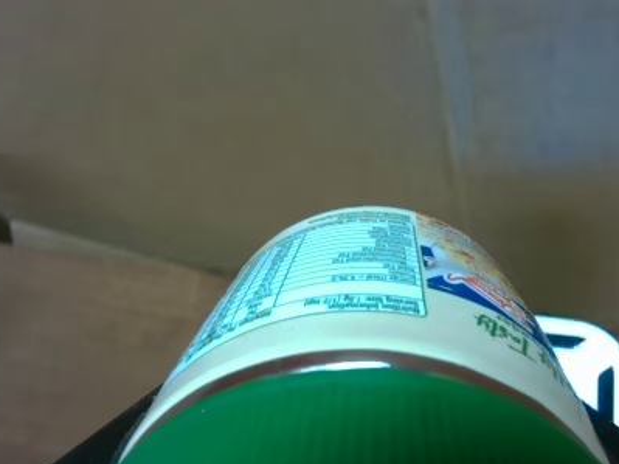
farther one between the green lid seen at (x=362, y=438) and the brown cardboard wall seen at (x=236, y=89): The brown cardboard wall.
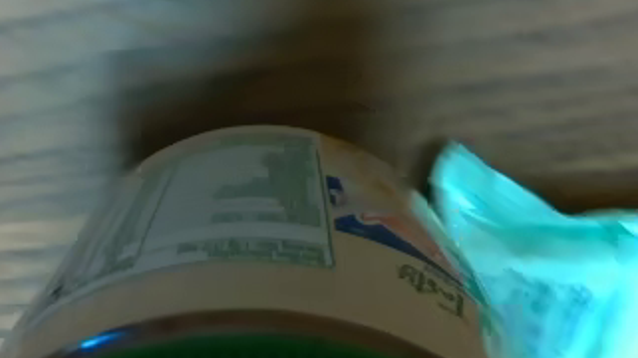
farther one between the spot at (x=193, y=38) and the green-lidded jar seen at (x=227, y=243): The spot at (x=193, y=38).
